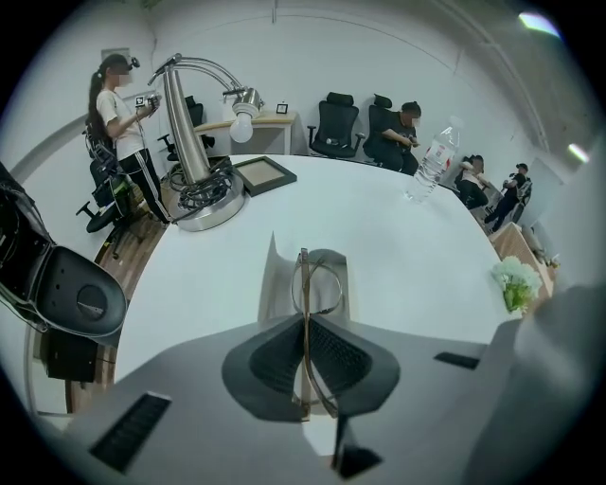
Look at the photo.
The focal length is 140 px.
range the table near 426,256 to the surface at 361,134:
172.6 centimetres
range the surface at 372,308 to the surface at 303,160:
40.6 centimetres
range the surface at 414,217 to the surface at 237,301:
37.2 centimetres
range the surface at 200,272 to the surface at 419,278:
32.1 centimetres
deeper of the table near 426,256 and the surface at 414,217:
the surface at 414,217
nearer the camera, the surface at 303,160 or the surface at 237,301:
the surface at 237,301
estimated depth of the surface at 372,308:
15.6 centimetres
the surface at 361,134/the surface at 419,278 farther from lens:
the surface at 361,134
